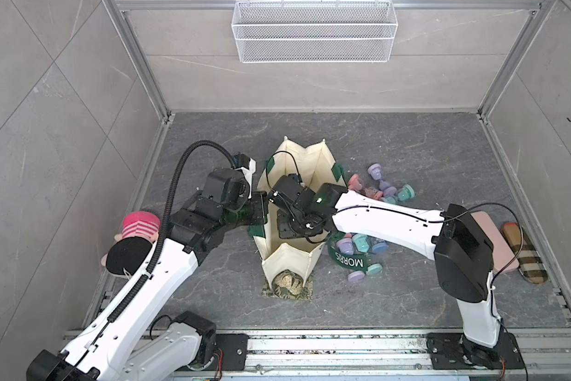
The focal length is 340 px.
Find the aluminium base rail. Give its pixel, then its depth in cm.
(267, 362), 74.3 cm
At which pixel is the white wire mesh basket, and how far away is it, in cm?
(370, 33), 91.1 cm
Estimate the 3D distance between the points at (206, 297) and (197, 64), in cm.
70.9
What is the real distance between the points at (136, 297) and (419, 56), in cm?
99.6
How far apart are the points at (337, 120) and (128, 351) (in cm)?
91.7
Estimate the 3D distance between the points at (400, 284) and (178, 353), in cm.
53.1
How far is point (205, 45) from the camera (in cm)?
105.8
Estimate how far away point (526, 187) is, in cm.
107.8
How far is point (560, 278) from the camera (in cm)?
91.1
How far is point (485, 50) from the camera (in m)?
1.08
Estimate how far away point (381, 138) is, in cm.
115.9
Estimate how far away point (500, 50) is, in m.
1.09
